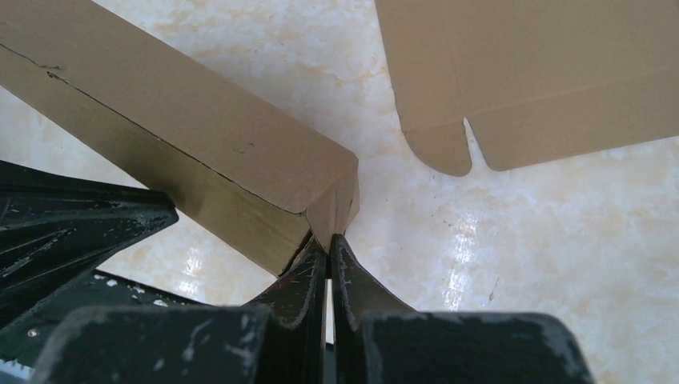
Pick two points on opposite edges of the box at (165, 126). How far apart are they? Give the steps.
Physical size ~ 6.0 cm
Opposite edges: (135, 177), (202, 66)
Size in the image = sqrt((202 - 135)**2 + (177 - 66)**2) = 130 px
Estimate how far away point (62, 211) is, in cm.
11.6
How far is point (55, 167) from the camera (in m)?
0.380
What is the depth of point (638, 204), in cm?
30.6
